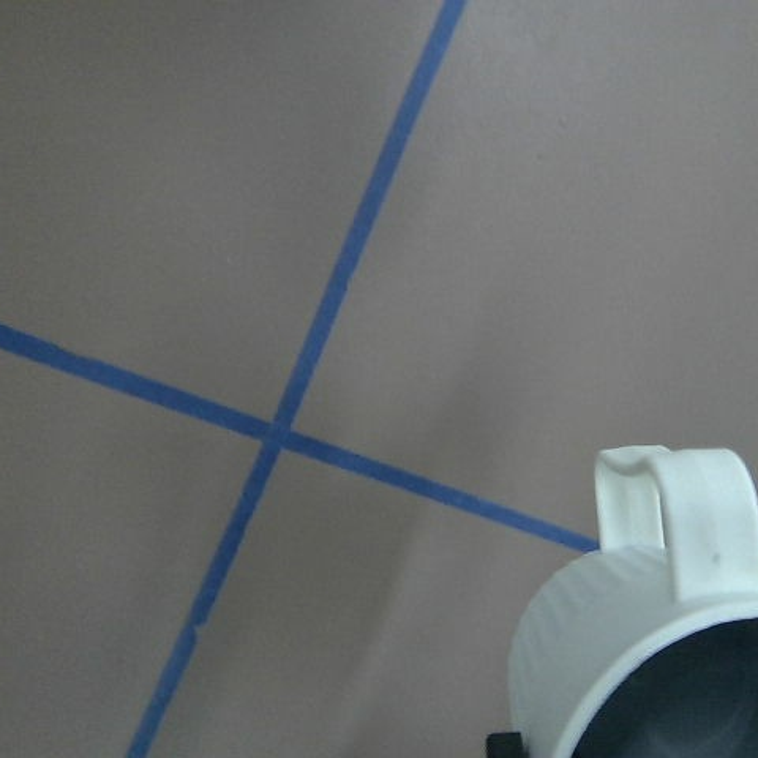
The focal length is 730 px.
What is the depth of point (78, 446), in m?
0.325
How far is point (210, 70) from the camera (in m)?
0.319
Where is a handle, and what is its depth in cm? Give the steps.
Position in the image: (686, 504)
Endpoints: (674, 452), (688, 599)
Span in pixels = sqrt((688 - 674)**2 + (599 - 452)**2) = 148 px
Real span ~ 2.9 cm
Depth = focal length * real span / span in pixels = 730 * 2.9 / 148 = 14.3 cm
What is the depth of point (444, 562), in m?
0.414
